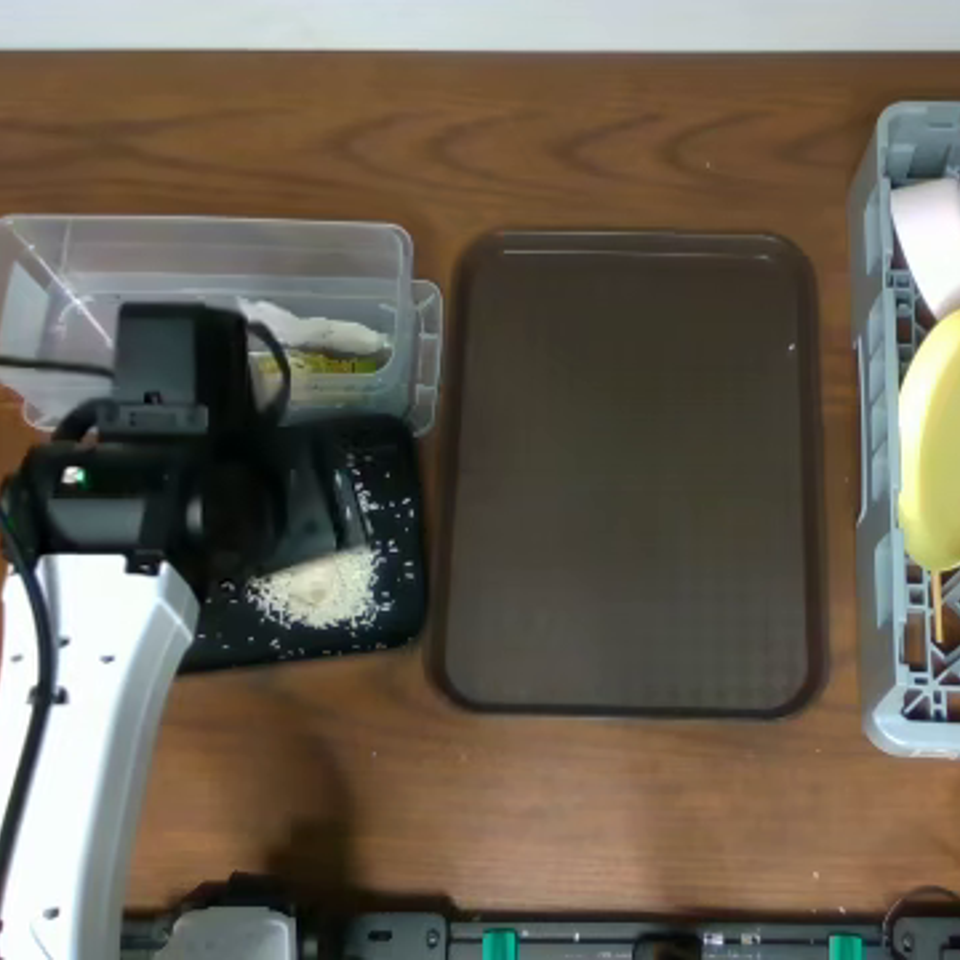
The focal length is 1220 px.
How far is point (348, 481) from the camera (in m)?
0.697
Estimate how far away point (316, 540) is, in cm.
67.6
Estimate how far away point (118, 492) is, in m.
0.497
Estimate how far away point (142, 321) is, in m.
0.560
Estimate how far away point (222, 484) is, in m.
0.538
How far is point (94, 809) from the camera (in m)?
0.440
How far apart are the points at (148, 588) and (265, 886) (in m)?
0.311
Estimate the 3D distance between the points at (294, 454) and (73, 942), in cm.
31.4
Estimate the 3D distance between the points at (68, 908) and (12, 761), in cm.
5.8
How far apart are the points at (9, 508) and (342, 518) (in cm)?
21.3
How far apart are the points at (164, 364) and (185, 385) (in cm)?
1.4
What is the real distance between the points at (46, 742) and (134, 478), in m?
0.112
